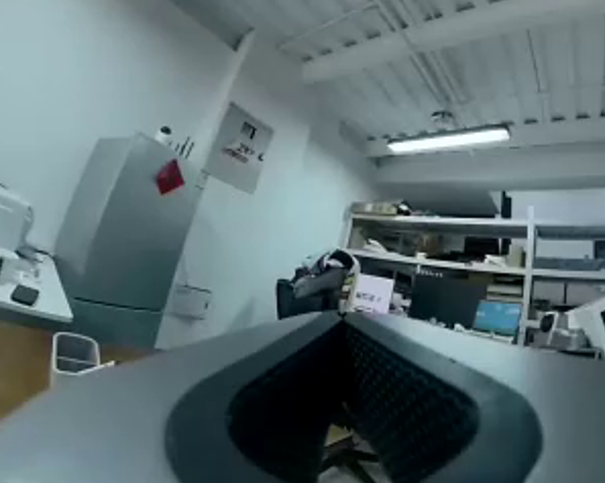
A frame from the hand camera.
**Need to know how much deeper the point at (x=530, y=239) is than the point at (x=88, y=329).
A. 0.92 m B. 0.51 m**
A

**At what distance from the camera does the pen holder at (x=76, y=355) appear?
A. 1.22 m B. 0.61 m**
B

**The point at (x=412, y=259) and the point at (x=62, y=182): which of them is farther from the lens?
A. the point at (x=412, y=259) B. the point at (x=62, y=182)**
A

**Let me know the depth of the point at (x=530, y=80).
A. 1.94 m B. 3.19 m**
A

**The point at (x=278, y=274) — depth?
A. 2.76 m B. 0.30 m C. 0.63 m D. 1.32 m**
A

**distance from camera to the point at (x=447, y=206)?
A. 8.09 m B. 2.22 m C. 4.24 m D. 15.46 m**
C

